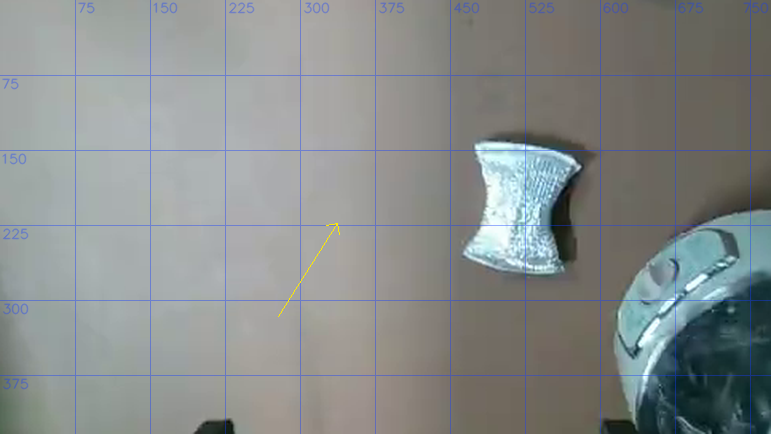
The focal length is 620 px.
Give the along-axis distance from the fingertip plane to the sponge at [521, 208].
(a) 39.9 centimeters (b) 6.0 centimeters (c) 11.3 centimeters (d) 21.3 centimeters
a
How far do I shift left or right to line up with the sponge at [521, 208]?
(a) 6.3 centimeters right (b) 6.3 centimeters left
a
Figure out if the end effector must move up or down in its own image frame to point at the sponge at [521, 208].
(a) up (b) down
a
